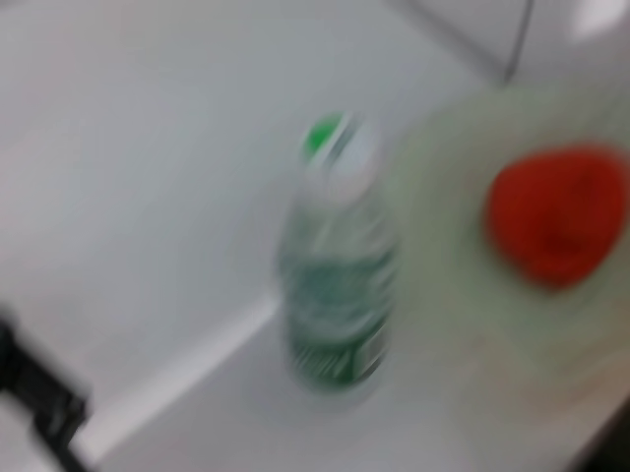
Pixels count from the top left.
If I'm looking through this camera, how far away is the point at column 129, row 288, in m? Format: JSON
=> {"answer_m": 0.409}
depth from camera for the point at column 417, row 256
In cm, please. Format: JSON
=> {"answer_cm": 40.5}
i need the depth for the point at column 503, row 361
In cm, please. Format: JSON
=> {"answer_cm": 36.5}
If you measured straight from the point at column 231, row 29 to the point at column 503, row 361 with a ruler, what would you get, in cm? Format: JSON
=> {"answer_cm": 38.2}
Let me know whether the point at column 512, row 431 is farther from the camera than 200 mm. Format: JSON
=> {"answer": true}
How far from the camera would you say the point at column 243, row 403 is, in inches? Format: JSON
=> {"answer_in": 14.2}
